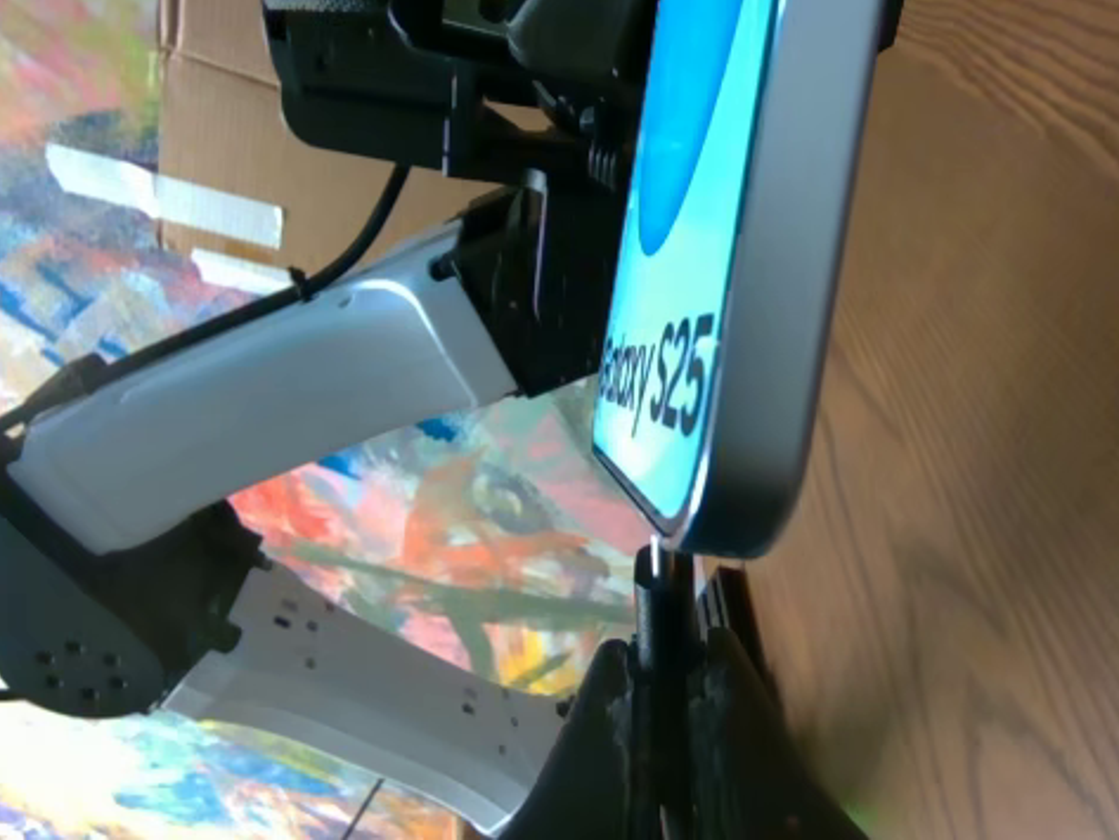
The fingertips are 23.9 centimetres off the table.
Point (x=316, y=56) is 32.7 centimetres above the table.
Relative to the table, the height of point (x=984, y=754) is 0.0 centimetres.
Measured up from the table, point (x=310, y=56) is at 32.8 centimetres.
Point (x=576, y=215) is 24.6 centimetres above the table.
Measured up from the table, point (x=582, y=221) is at 24.4 centimetres.
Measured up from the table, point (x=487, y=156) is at 27.6 centimetres.
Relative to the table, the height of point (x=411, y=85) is 30.1 centimetres.
